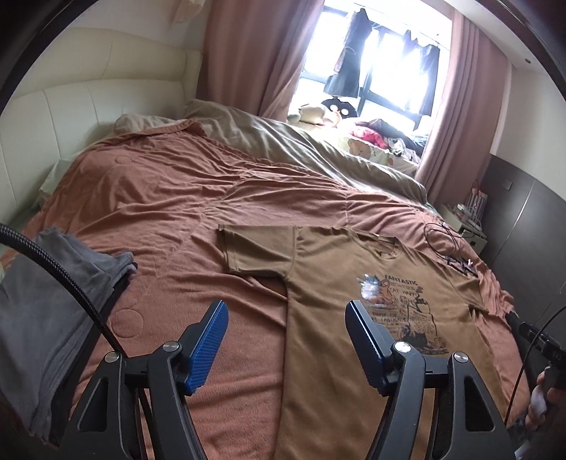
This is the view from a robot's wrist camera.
Operator: distance from camera to the rust-coloured bedspread at (159, 197)? In cm, please. Return JSON.
Robot: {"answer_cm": 50.6}
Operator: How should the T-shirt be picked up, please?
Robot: Pinch a fold of the fabric gently and lift it slowly so it doesn't snag or drag the bedding.
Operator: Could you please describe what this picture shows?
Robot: A gripper's two dark fingers reach over a bed where a brown T-shirt with a printed design is spread out, with curtains and hanging clothes by a bright window behind.
Operator: Quick one: depth of the point at (300, 299)? In cm, please. Return JSON.
Robot: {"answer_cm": 37.2}
Operator: Is it more than 60 cm from the camera to the point at (458, 166)? Return JSON.
Robot: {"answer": true}
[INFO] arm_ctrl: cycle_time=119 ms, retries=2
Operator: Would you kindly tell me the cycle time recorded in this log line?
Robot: 119 ms
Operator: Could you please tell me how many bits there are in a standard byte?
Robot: Eight bits
